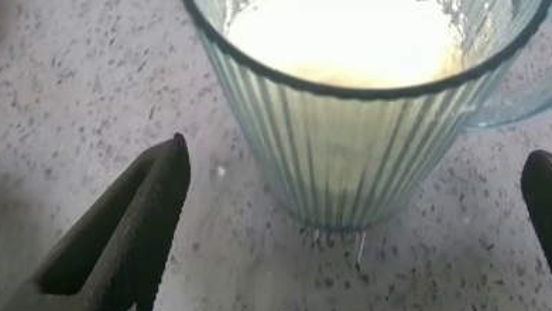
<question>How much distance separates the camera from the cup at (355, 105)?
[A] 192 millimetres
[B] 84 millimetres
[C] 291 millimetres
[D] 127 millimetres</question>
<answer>B</answer>
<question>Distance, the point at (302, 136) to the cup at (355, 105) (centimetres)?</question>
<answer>2.0 centimetres</answer>
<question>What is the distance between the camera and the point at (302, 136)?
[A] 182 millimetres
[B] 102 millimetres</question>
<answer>B</answer>
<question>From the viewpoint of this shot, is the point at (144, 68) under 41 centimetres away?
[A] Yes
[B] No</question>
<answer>A</answer>
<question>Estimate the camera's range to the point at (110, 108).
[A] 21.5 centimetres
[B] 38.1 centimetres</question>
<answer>A</answer>
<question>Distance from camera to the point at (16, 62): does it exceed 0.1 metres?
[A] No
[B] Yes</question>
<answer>B</answer>
